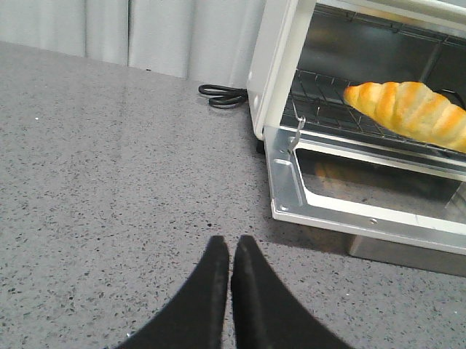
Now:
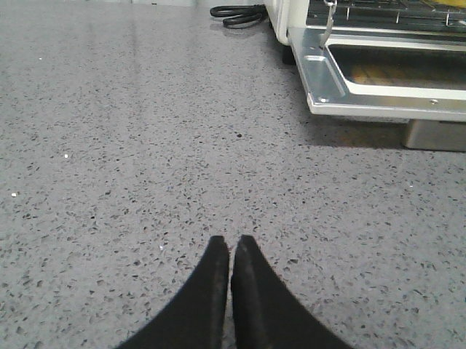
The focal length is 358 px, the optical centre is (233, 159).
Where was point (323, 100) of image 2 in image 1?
[284, 209]
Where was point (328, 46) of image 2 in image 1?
[295, 150]
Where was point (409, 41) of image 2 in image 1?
[363, 153]
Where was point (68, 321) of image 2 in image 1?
out of view
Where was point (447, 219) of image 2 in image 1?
[372, 330]
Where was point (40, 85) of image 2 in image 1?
[34, 148]
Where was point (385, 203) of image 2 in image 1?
[324, 310]
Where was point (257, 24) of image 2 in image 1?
[238, 106]
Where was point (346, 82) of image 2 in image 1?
[305, 191]
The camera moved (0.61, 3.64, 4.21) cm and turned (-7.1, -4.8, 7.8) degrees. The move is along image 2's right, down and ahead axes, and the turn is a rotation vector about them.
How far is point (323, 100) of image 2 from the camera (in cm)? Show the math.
Match in image 1: (284, 209)
Lens distortion: small
With the camera's turn undone = (284, 209) rotated by (7.1, 4.8, -7.8) degrees = (318, 155)
Shift in y = 155 - 100 = 55 px
Pixels from centre = 155 - 159 = -4 px
Depth = (focal length · move down - pixels from centre · move ahead) / shift = (358 · 3.64 - (-4) · 4.21) / 55 = (1303.12 - (-16.84)) / 55 = 1319.96 / 55 = 24.0 cm
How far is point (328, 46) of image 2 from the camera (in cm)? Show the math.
Match in image 1: (295, 150)
Lens distortion: small
With the camera's turn undone = (295, 150) rotated by (7.1, 4.8, -7.8) degrees = (322, 94)
Shift in y = 94 - 46 = 48 px
Pixels from centre = 94 - 159 = -65 px
Depth = (focal length · move down - pixels from centre · move ahead) / shift = (358 · 3.64 - (-65) · 4.21) / 48 = (1303.12 - (-273.65)) / 48 = 1576.77 / 48 = 32.8 cm
